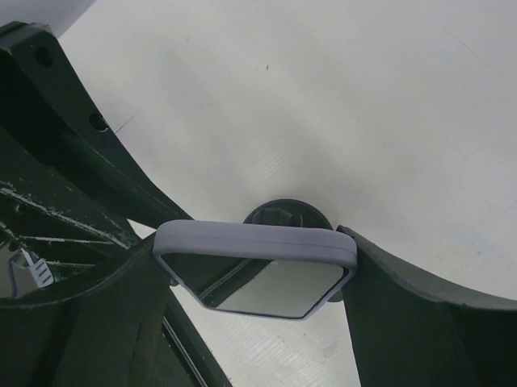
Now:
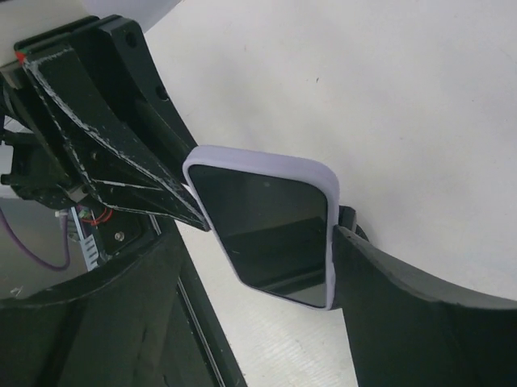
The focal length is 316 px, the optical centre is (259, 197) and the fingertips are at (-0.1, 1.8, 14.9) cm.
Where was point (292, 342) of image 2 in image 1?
[274, 338]
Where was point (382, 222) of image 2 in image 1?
[346, 208]
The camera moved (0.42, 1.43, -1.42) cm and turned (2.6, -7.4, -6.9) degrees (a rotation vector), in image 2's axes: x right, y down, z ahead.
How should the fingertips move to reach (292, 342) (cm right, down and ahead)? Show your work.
Same point in image 1: (274, 338)
Lens distortion: small
Corrected for the turn = (274, 338) rotated by (-2.6, 7.4, 6.9) degrees = (297, 361)
Disparity in y = 361 − 342 = 19 px
Pixels from centre = 361 − 197 = 164 px
Depth = (focal length × move down − pixels from centre × move ahead) ÷ disparity = (316 × 1.43 − 164 × (-1.42)) ÷ 19 = (451.88 − (-232.88)) ÷ 19 = 684.76 ÷ 19 = 36.0 cm
Right of the camera = (x − centre x) × depth ÷ focal length = (292 − 259) × 36.0 ÷ 316 = 3.8 cm
Down from the camera = (y − centre y) × depth ÷ focal length = (342 − 197) × 36.0 ÷ 316 = 16.5 cm
From the fingertips = (right, down, depth) − fingertips = (3.8, 16.5, 36.0) − (-0.1, 1.8, 14.9) = (3.9, 14.7, 21.1) cm
Between the fingers? no
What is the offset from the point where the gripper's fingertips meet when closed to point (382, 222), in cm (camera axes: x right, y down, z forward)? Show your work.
Same point in image 1: (346, 208)
Lens distortion: small
Corrected for the turn = (346, 208) rotated by (-2.6, 7.4, 6.9) degrees = (389, 237)
Disparity in y = 237 − 222 = 15 px
Pixels from centre = 237 − 197 = 40 px
Depth = (focal length × move down − pixels from centre × move ahead) ÷ disparity = (316 × 1.43 − 40 × (-1.42)) ÷ 15 = (451.88 − (-56.8)) ÷ 15 = 508.68 ÷ 15 = 33.9 cm
Right of the camera = (x − centre x) × depth ÷ focal length = (382 − 259) × 33.9 ÷ 316 = 13.2 cm
Down from the camera = (y − centre y) × depth ÷ focal length = (222 − 197) × 33.9 ÷ 316 = 2.7 cm
From the fingertips = (right, down, depth) − fingertips = (13.2, 2.7, 33.9) − (-0.1, 1.8, 14.9) = (13.3, 0.9, 19.0) cm
Between the fingers? no
